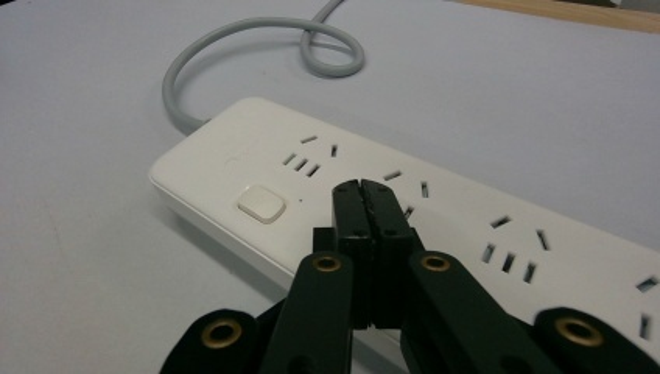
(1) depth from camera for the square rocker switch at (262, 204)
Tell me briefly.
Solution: Measured from the camera, the square rocker switch at (262, 204) is 5.0 in away.
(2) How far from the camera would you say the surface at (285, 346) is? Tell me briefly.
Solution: Relative to the camera, the surface at (285, 346) sits at a depth of 2.0 in.
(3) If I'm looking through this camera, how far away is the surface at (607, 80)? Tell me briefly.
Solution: The distance between the lens and the surface at (607, 80) is 8.3 in.
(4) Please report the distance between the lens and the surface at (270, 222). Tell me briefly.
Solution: The surface at (270, 222) sits 4.8 in from the camera.
